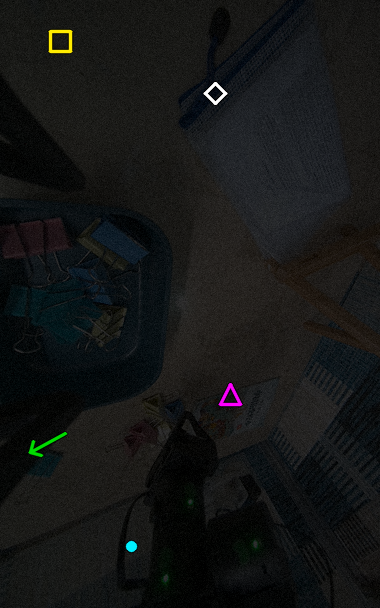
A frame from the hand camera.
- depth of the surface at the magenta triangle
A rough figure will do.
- 50 centimeters
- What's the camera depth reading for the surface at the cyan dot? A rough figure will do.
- 54 centimeters
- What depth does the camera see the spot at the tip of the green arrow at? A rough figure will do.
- 6 centimeters
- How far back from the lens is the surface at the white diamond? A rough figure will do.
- 20 centimeters
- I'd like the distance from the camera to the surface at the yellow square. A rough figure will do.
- 16 centimeters
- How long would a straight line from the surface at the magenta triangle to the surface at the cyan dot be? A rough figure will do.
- 46 centimeters
